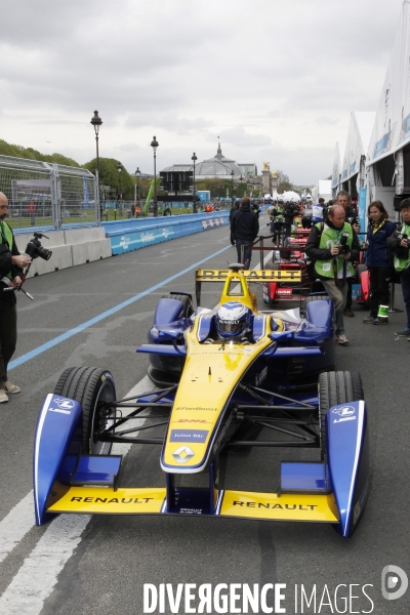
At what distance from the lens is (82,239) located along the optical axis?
18.8 meters

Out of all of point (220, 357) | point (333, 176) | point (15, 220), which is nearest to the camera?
point (220, 357)

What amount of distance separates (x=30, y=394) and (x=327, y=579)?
12.2 ft

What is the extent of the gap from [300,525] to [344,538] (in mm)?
276

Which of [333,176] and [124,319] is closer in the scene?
[124,319]

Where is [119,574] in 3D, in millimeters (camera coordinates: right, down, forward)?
(-408, 1272, 3082)

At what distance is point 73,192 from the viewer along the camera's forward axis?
18.5m

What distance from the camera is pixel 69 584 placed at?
9.85 ft

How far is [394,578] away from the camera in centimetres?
304

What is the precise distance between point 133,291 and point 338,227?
5.52m

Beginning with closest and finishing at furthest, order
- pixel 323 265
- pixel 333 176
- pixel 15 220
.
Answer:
pixel 323 265, pixel 15 220, pixel 333 176

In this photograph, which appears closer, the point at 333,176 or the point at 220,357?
the point at 220,357

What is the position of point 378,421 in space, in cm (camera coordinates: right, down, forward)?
(139, 91, 518)

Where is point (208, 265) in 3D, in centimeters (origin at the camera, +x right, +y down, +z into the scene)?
(10, -110, 1716)

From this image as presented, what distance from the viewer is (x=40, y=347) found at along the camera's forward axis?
25.8ft

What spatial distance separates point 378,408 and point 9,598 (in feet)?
11.6

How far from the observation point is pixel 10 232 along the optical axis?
596 cm

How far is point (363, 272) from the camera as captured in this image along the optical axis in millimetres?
10844

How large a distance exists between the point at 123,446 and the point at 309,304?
100 inches

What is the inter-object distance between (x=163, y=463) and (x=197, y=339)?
171cm

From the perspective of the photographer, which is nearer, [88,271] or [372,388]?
[372,388]

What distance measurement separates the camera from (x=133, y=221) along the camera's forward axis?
2630 cm

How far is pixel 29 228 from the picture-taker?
1557 centimetres
